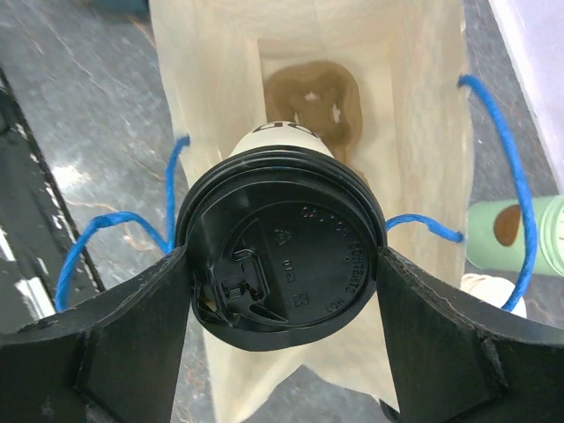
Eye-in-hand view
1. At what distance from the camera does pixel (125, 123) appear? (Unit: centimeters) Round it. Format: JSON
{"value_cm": 45}
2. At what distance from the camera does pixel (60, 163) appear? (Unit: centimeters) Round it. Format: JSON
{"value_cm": 43}
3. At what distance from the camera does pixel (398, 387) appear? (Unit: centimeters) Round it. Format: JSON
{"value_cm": 12}
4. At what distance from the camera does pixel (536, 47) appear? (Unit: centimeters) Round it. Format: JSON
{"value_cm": 61}
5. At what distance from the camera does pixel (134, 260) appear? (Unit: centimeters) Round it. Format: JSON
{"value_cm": 44}
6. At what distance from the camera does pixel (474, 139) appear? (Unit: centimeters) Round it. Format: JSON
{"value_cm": 60}
